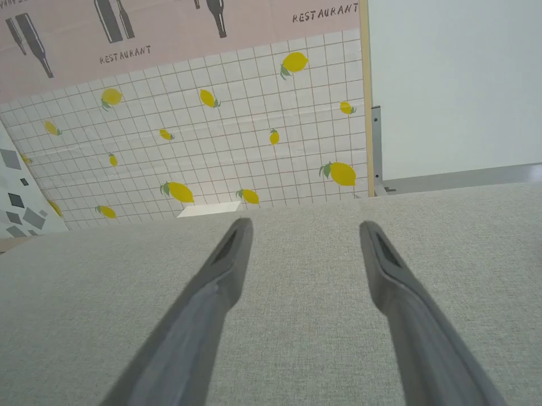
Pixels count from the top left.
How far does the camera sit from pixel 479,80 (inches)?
About 33.7 inches.

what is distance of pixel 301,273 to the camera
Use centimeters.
About 28.3 centimeters.

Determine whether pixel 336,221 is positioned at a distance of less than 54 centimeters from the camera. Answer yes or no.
Yes.

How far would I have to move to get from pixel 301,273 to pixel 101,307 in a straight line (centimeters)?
About 21.6 centimeters.

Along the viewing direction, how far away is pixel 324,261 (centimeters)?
About 29.2 centimeters.

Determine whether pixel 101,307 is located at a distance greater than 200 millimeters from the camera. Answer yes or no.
Yes.

